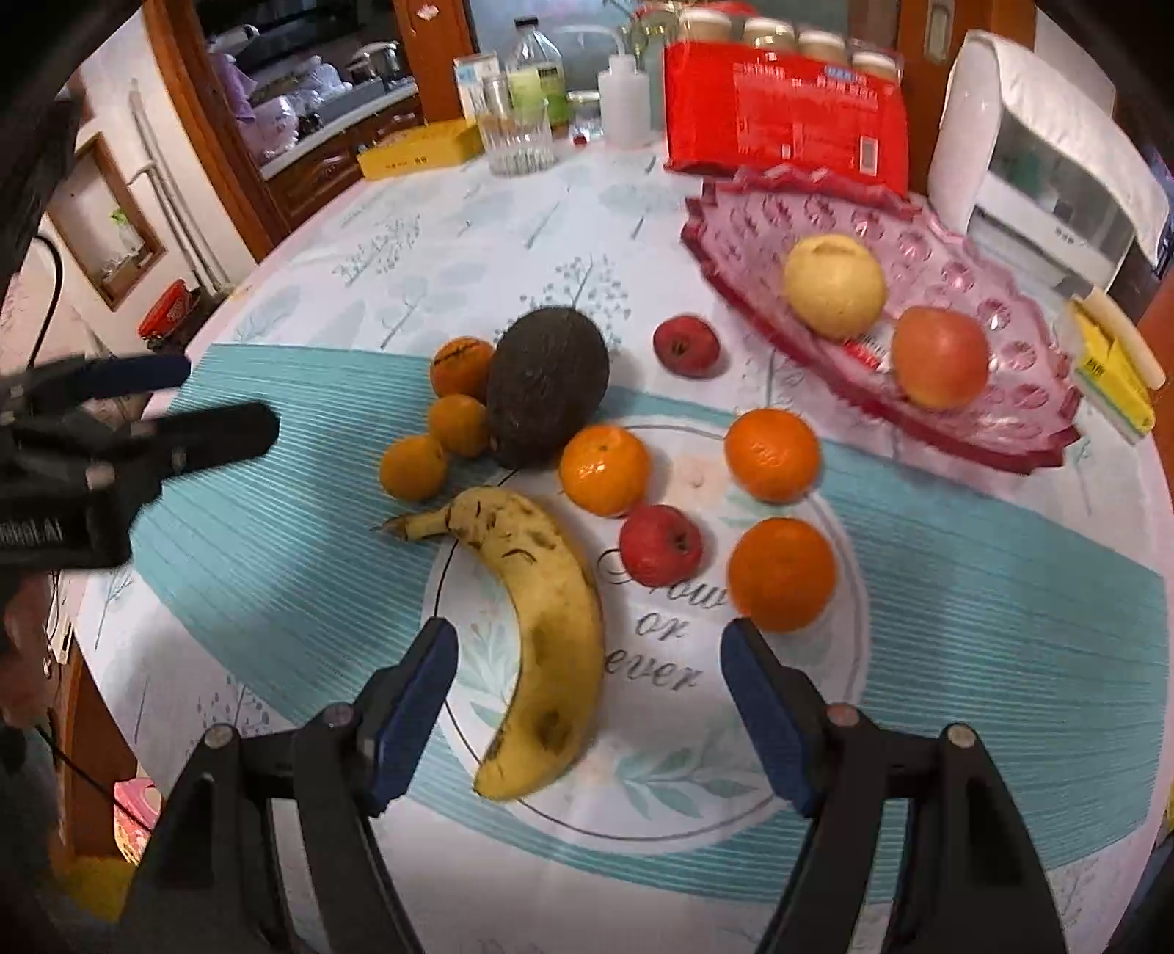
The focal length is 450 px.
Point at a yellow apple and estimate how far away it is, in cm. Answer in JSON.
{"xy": [832, 282], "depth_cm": 20.6}
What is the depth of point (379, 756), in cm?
6.3
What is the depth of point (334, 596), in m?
0.201
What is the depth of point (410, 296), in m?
0.305
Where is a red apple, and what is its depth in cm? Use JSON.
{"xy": [941, 355], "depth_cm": 17.9}
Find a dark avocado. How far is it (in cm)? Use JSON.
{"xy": [546, 385], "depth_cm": 19.0}
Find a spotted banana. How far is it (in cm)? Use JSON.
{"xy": [546, 632], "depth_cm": 15.8}
